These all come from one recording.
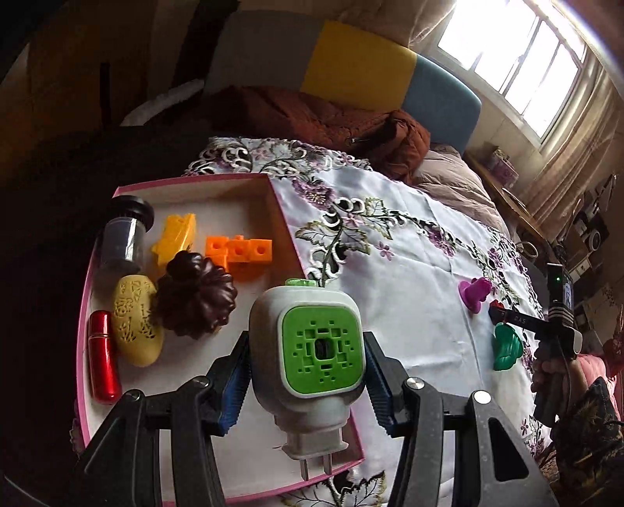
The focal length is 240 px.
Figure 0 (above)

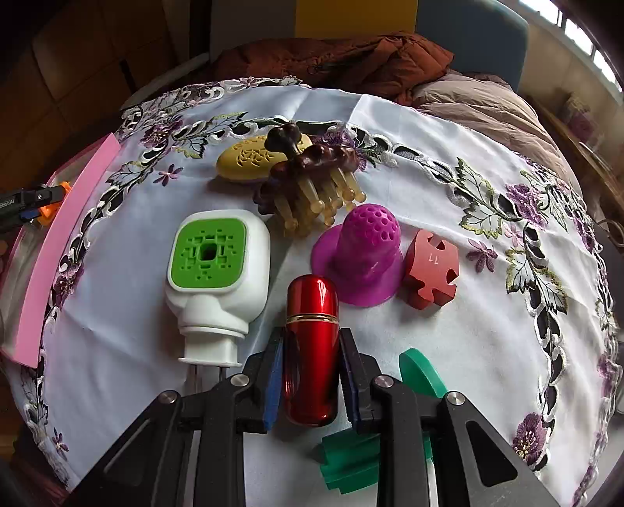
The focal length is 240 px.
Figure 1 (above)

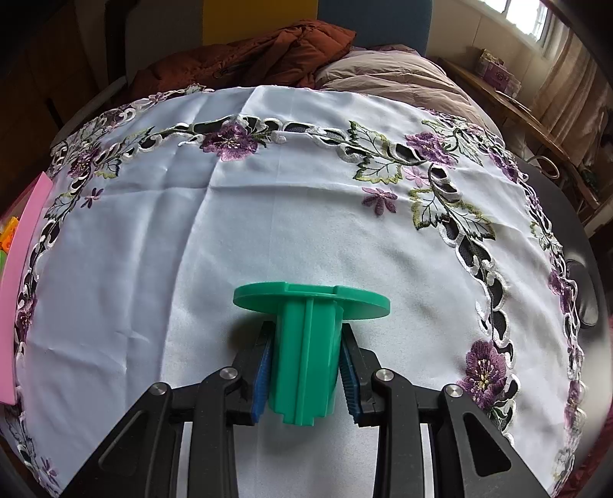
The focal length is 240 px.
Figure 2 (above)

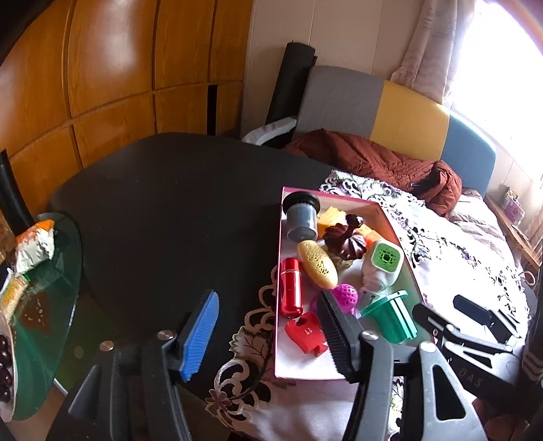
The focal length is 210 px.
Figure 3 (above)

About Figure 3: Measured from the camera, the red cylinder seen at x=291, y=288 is 22.0 cm away.
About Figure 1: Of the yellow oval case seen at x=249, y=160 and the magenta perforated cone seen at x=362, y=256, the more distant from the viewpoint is the yellow oval case.
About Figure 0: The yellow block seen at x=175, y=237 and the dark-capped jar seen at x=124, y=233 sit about 5.0 cm from each other.
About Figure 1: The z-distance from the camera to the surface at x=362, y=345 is 12.3 cm.
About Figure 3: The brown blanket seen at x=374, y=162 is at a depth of 73.0 cm.
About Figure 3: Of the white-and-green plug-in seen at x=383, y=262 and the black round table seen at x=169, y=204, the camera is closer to the white-and-green plug-in.
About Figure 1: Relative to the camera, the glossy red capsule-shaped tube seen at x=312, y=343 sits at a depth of 10.3 cm.
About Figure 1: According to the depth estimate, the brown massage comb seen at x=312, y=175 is 10.9 cm from the camera.
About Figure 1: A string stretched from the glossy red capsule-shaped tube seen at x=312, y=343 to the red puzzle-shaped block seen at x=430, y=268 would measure 8.1 cm.
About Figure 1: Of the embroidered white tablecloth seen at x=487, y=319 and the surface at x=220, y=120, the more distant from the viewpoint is the surface at x=220, y=120.
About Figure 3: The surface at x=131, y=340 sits 16.7 cm from the camera.
